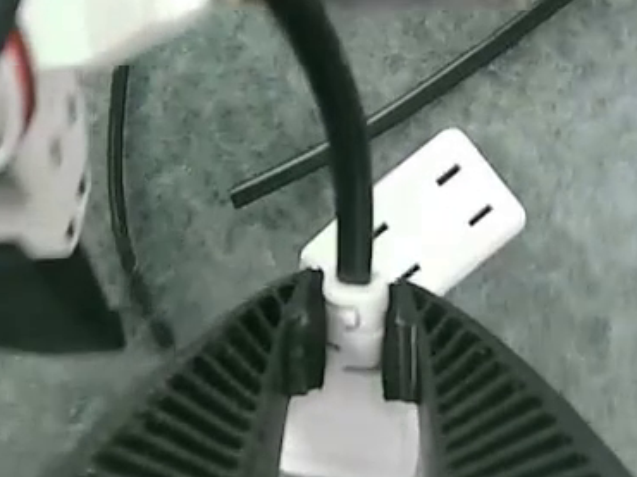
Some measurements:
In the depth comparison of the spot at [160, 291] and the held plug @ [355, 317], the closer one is the held plug @ [355, 317].
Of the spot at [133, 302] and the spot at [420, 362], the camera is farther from the spot at [133, 302].
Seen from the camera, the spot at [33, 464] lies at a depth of 211 mm.
